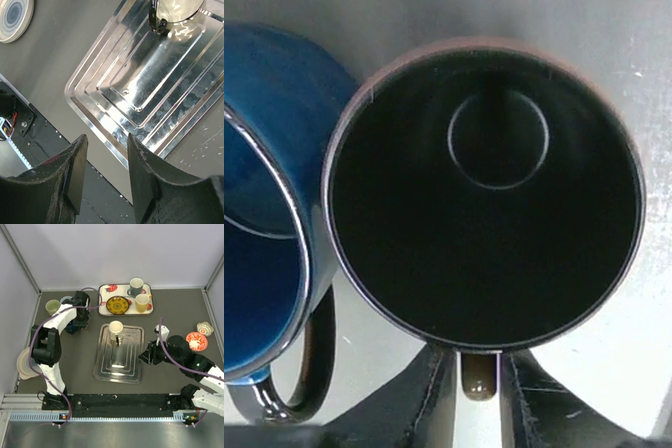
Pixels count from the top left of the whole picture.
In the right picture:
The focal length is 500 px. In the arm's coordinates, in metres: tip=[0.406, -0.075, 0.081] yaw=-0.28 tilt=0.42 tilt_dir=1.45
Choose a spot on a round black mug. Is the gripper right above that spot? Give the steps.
Round black mug: pixel (485, 199)
Spot straight below the gripper: (475, 342)
Offset right in the image ≈ 0.000 m
Offset up in the image ≈ 0.031 m
Image right, in the arm's axes = (cos(yaw), sin(yaw)) = (cos(-0.28), sin(-0.28)) = (0.961, -0.276)
Image up, in the arm's axes = (-sin(yaw), cos(yaw)) = (0.276, 0.961)
Move = offset right · image right + offset up · image up = 0.000 · (0.961, -0.276) + 0.031 · (0.276, 0.961) = (0.009, 0.030) m
Goal = tip + move = (0.406, -0.075) + (0.009, 0.030) = (0.415, -0.045) m
Length of the move = √(0.009² + 0.030²) = 0.031 m
Lined up (within 0.02 m)? 0.031 ≥ 0.02, so no
